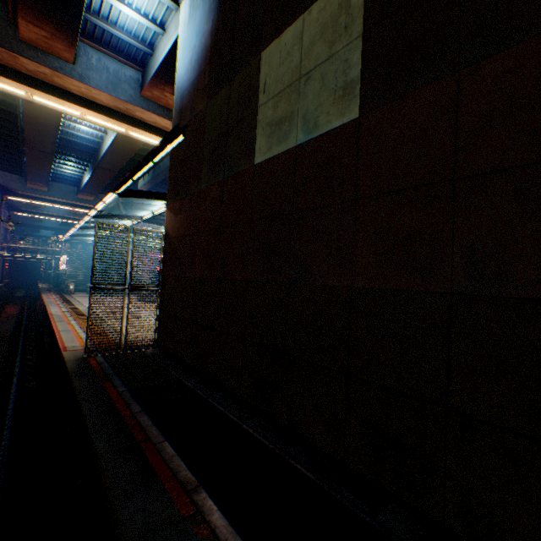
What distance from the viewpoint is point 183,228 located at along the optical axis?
10227 millimetres

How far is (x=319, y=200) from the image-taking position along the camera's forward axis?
534 cm

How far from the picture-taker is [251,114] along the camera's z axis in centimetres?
732

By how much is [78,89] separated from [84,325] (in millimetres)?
13111

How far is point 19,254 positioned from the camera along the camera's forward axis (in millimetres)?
41281

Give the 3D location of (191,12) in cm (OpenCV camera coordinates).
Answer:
(-324, -1059, 1109)

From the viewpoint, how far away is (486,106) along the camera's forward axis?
11.2ft

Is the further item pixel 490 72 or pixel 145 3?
pixel 145 3

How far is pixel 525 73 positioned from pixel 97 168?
113 ft

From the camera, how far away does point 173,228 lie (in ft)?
35.8

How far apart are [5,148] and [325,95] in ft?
126

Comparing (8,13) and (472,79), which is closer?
(472,79)

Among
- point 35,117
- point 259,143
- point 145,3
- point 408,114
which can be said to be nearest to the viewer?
point 408,114

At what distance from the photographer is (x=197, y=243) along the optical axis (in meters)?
9.23

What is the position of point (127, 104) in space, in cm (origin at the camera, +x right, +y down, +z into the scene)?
(-854, -990, 1612)

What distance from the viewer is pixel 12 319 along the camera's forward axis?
70.4 feet

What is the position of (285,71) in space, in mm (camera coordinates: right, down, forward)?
(349, -4697, 6383)

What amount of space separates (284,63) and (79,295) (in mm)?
35016

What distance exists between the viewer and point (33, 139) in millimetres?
22984

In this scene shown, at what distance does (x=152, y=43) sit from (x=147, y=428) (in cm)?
1844

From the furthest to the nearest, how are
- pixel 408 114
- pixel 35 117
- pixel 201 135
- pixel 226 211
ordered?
pixel 35 117 → pixel 201 135 → pixel 226 211 → pixel 408 114

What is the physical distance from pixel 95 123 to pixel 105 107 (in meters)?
1.49

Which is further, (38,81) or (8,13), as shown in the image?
(38,81)
